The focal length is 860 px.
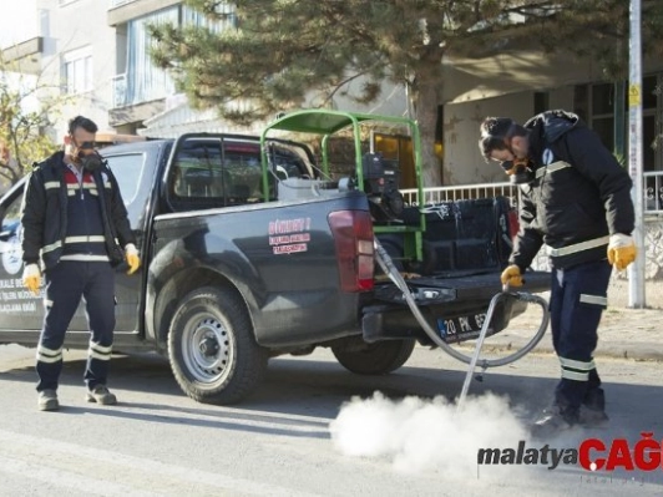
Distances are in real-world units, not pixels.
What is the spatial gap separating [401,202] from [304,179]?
3.26 feet

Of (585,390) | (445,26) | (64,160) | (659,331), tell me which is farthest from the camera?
(445,26)

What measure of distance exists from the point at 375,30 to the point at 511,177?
6811 mm

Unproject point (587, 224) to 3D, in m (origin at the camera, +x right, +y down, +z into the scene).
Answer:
(1.42, -0.13, 4.85)

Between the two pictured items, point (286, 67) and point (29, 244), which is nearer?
point (29, 244)

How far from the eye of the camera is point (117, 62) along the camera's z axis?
24.2 m

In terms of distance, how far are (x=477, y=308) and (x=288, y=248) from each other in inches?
52.1

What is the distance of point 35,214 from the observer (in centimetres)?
574

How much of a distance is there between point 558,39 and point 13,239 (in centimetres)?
893

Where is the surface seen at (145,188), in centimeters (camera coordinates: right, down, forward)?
(-138, -44, 635)

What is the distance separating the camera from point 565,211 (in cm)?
489

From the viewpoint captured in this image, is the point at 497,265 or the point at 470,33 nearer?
the point at 497,265

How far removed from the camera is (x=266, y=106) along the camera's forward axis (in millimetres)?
13115

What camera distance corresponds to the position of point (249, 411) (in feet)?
18.8

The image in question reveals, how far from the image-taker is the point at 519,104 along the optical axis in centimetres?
1729

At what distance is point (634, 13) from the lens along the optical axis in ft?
34.2

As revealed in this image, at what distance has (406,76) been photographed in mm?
12841

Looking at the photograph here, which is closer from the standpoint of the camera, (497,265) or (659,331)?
(497,265)

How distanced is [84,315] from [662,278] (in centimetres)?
839

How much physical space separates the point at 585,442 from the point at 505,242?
1.97 metres

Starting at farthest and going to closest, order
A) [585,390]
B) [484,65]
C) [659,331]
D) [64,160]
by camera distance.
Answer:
[484,65], [659,331], [64,160], [585,390]

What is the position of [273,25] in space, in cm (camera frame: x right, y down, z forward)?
(-83, -319, 1232)

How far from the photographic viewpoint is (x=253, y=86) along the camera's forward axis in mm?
12929
